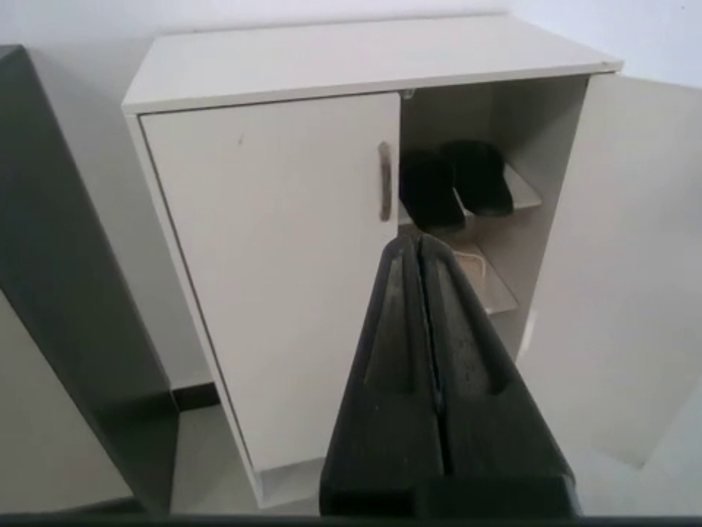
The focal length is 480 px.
[request] Which of the point at column 325, row 249 and the point at column 104, row 245 is at the greater distance from the camera?
[reply] point at column 104, row 245
[request] Judging from the image, how far is the point at column 47, row 297 from the point at column 325, row 249 in cm? Number only.
[reply] 33.7
[request] I want to know how far the point at column 57, row 349 is from the point at column 104, row 245. Report lengths in cm. Number only.
[reply] 22.9
